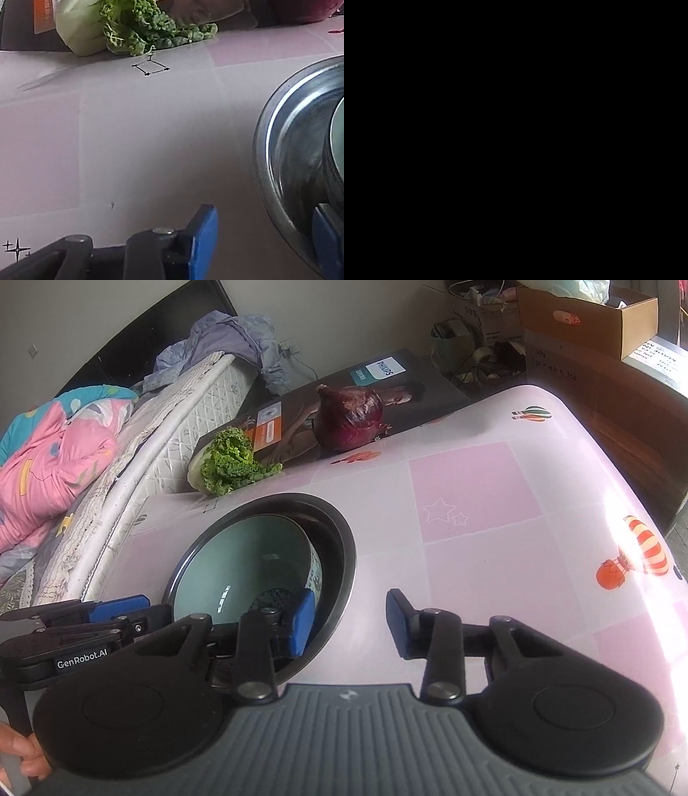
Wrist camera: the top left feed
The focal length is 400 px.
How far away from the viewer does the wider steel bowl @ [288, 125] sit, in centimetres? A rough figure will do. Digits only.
20
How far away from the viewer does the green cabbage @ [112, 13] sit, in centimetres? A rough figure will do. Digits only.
36
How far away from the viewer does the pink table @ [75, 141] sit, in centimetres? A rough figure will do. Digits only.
27
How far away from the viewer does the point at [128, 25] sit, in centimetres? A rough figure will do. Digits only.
37
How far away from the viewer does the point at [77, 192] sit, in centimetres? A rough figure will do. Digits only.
24
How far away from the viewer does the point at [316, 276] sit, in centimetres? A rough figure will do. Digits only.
19
